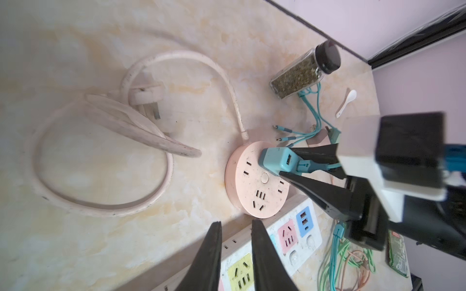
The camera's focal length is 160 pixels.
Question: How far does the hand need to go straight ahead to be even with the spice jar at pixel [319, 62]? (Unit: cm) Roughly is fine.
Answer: 19 centimetres.

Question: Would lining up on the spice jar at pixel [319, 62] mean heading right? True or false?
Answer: True.

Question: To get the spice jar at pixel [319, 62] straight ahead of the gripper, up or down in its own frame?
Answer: Up.

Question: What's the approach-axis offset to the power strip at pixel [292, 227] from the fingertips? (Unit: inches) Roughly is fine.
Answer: 4 inches.

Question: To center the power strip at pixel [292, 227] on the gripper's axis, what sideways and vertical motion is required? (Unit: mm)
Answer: Right by 86 millimetres / down by 133 millimetres.

